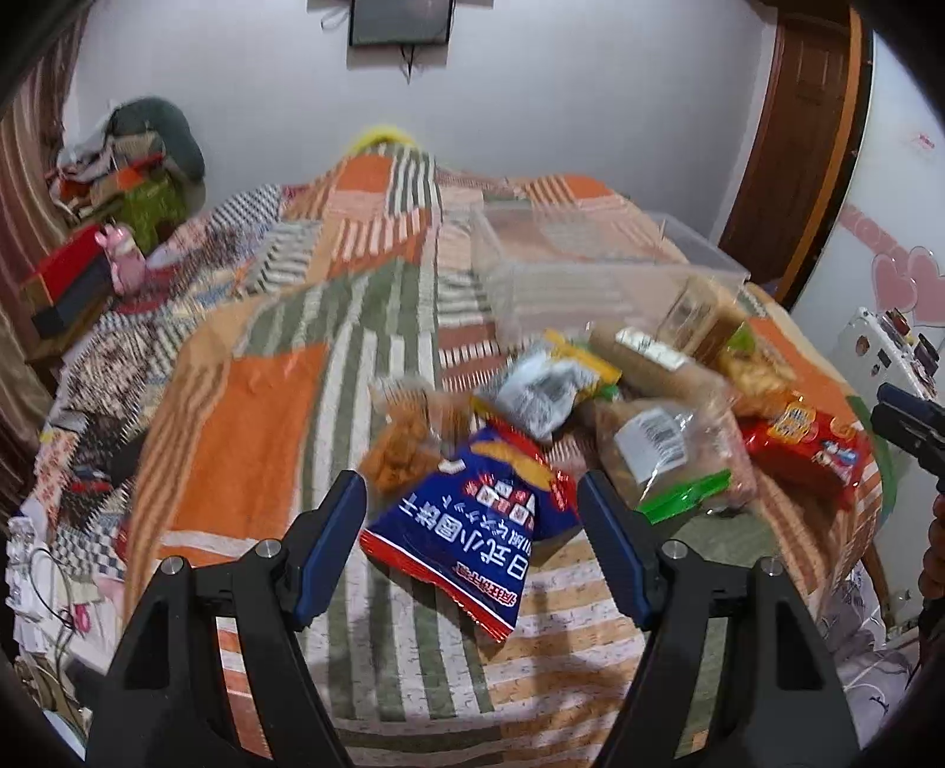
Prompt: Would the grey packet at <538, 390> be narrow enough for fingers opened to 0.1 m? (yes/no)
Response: yes

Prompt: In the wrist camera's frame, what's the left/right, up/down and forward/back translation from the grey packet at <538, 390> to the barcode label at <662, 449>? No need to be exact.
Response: right: 0.05 m, then down: 0.03 m, then back: 0.06 m

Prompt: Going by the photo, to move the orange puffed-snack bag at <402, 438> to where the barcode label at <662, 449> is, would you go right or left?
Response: right

